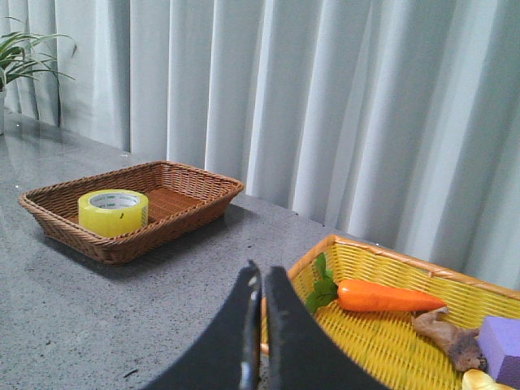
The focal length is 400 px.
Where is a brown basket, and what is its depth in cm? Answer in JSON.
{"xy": [188, 197], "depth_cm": 84.9}
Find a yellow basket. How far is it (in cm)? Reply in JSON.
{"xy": [382, 340], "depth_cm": 49.0}
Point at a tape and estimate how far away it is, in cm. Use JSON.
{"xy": [110, 213], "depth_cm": 62.7}
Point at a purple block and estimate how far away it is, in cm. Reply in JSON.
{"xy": [499, 337], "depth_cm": 43.0}
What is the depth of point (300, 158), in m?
0.83
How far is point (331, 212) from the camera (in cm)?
83.6
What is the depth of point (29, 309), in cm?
49.7
